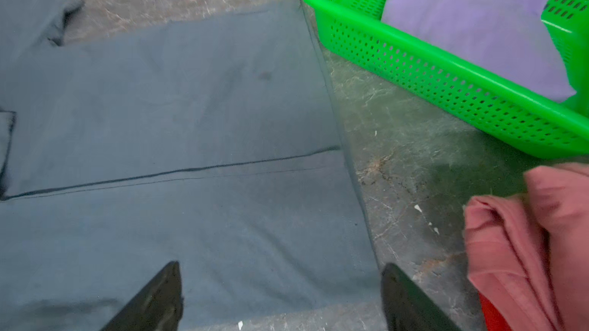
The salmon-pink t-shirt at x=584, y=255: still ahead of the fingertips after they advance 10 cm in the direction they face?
no

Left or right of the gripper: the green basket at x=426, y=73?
right

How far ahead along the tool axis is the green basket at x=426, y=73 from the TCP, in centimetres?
19.5 cm

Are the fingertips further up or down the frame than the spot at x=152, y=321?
up

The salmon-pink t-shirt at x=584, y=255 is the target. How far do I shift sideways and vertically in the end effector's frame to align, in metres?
0.195 m right and 0.055 m down

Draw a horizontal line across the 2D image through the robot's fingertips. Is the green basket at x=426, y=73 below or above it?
above

